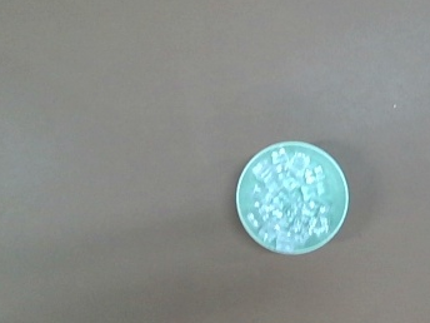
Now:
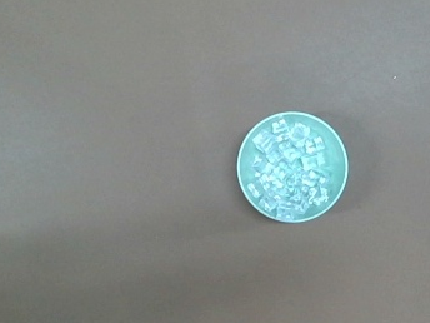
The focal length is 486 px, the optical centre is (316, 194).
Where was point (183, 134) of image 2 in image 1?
[181, 163]
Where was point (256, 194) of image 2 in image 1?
[255, 225]
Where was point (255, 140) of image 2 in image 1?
[255, 170]
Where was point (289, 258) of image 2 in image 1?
[288, 288]
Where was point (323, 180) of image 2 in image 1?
[323, 210]
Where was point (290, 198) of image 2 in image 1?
[290, 228]
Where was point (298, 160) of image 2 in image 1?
[297, 190]
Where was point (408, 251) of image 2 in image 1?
[409, 280]
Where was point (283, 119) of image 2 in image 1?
[282, 149]
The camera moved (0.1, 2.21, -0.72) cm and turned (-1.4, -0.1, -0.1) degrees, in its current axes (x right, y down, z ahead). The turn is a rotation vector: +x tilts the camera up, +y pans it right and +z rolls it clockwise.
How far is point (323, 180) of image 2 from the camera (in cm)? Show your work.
Match in image 1: (323, 210)
Lens distortion: small
Corrected for the turn = (323, 210) rotated by (1.4, 0.1, 0.1) degrees = (324, 198)
Parallax in y = 198 - 180 = 18 px
Pixels from centre = 198 - 194 = 4 px
Depth = (focal length * move down - pixels from centre * move ahead) / parallax = (486 * 2.21 - 4 * (-0.72)) / 18 = (1074.06 - (-2.88)) / 18 = 1076.94 / 18 = 59.8 cm
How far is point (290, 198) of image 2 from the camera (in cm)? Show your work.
Match in image 1: (290, 228)
Lens distortion: small
Corrected for the turn = (290, 228) rotated by (1.4, 0.1, 0.1) degrees = (291, 216)
Parallax in y = 216 - 198 = 18 px
Pixels from centre = 216 - 194 = 22 px
Depth = (focal length * move down - pixels from centre * move ahead) / parallax = (486 * 2.21 - 22 * (-0.72)) / 18 = (1074.06 - (-15.84)) / 18 = 1089.9 / 18 = 60.6 cm
